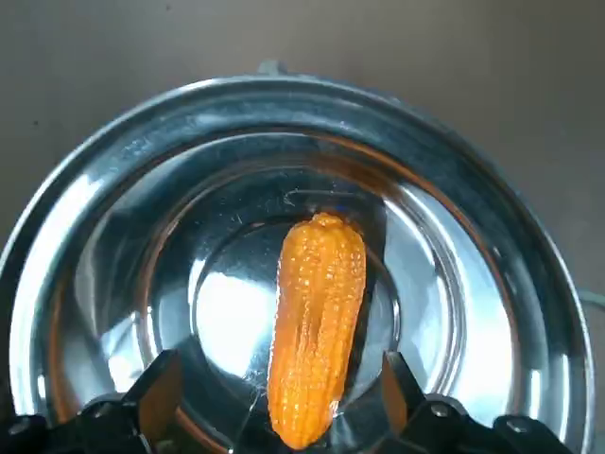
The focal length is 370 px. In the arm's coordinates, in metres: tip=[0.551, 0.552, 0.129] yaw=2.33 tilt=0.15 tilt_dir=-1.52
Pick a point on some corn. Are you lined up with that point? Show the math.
Corn: at (316, 312)
Spot straight below the gripper: (294, 334)
Offset right in the picture ≈ 0.011 m
Offset up in the picture ≈ 0.012 m
Picture right, in the arm's axes = (cos(yaw), sin(yaw)) = (cos(2.33), sin(2.33)) = (-0.688, 0.725)
Picture up, in the arm's axes = (-sin(yaw), cos(yaw)) = (-0.725, -0.688)
Move = offset right × picture right + offset up × picture up = 0.011 × (-0.688, 0.725) + 0.012 × (-0.725, -0.688) = (-0.016, 0.000) m
Target = tip + move = (0.551, 0.552) + (-0.016, 0.000) = (0.535, 0.552) m
Length of the move = √((-0.016)² + 0.000²) = 0.016 m
Lined up (within 0.02 m)? 0.016 < 0.02, so yes
